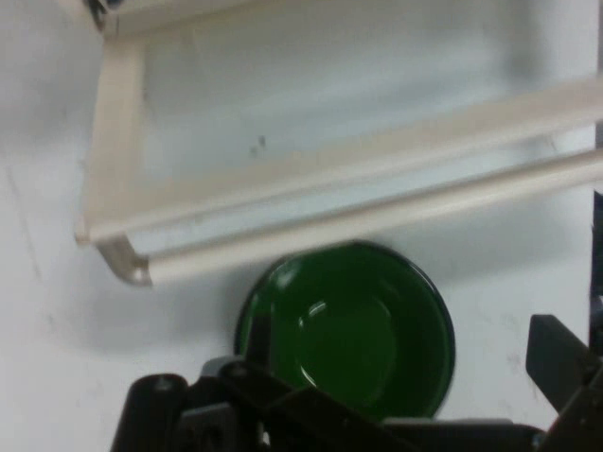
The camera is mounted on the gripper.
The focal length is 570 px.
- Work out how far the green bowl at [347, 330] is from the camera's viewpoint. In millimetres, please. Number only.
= 467
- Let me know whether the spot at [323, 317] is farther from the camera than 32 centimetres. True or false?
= true
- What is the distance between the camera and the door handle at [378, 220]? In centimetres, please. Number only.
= 35.7
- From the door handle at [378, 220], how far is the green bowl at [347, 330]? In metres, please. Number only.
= 0.142
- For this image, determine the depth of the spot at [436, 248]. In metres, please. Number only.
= 0.484
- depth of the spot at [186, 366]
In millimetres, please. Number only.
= 480
